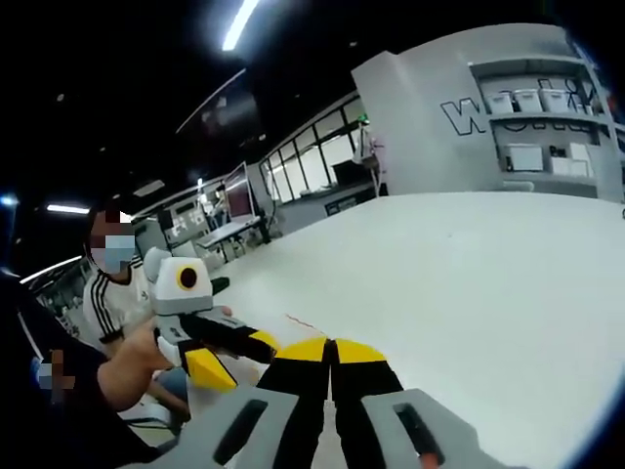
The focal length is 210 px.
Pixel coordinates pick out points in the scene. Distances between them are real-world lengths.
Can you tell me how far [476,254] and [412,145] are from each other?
94.36 inches

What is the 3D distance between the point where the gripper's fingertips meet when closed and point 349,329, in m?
0.160

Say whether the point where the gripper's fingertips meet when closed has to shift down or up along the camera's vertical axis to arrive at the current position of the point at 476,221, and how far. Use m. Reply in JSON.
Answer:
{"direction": "up", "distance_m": 0.117}

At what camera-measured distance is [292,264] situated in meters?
0.590

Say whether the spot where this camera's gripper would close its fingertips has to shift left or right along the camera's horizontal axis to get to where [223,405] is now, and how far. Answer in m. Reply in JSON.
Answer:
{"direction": "left", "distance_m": 0.044}

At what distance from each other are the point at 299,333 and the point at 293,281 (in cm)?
19.1

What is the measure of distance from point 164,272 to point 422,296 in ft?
1.145

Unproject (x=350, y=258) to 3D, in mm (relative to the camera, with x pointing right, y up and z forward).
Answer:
(66, -39, 513)

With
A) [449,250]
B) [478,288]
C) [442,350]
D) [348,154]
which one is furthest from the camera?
[348,154]

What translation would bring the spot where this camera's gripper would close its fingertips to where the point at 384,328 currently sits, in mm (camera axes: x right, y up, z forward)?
(70, -60, 124)

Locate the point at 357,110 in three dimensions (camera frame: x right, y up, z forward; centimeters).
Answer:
(62.3, 241.3, 317.9)

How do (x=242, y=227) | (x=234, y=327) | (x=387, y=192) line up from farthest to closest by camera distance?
(x=387, y=192)
(x=242, y=227)
(x=234, y=327)

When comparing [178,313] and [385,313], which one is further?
[385,313]

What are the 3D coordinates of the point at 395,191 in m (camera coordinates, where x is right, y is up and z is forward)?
(0.989, 0.706, 2.687)

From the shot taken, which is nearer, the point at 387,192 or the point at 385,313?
the point at 385,313

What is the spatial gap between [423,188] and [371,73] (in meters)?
1.741

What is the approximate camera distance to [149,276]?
0.170 meters

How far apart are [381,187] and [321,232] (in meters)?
2.241

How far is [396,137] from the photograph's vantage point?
231.8 centimetres

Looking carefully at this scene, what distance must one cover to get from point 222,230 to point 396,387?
0.984 m

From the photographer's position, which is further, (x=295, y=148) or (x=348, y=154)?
(x=295, y=148)

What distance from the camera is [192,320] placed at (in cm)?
19.5

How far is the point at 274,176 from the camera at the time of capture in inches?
223.42

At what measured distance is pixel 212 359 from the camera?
0.135 meters

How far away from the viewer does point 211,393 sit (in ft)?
0.632

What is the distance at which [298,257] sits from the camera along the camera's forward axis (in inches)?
24.93

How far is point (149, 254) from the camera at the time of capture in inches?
7.15
